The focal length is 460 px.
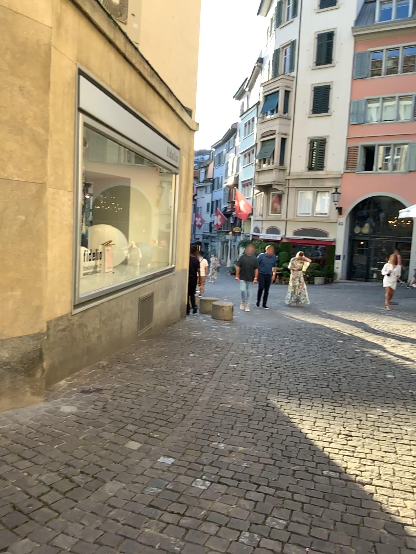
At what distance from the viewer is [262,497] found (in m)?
2.66

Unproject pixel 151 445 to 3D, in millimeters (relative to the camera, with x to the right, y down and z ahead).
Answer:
(-389, 1228, 3256)

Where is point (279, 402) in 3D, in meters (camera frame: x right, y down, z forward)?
(0.69, 1.26, 4.45)

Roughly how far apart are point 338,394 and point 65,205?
3.31 m

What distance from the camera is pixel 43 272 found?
12.5ft

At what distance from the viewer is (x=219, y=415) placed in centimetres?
400

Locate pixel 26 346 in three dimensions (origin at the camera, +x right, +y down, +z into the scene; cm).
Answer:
(-142, 59, 363)

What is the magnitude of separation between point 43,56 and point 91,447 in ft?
9.55

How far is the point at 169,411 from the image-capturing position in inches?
157

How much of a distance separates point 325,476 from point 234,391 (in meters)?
1.78

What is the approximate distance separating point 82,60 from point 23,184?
1.76 m

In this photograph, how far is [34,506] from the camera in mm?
2375

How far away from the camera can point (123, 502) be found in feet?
8.21

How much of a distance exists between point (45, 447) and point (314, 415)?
90.7 inches

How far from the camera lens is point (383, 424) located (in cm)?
401

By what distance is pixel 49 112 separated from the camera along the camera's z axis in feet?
12.2

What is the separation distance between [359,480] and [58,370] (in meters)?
2.80

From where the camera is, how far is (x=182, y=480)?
280 cm
